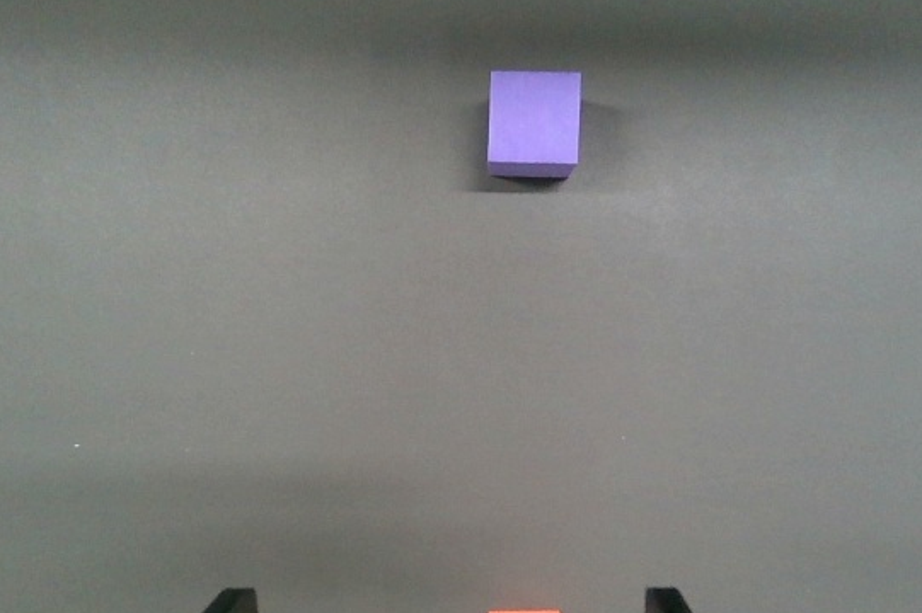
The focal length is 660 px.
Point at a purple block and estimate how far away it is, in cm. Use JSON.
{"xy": [532, 104], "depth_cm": 44.3}
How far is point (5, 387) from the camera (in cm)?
54.5
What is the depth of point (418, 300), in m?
0.52
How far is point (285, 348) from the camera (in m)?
0.53
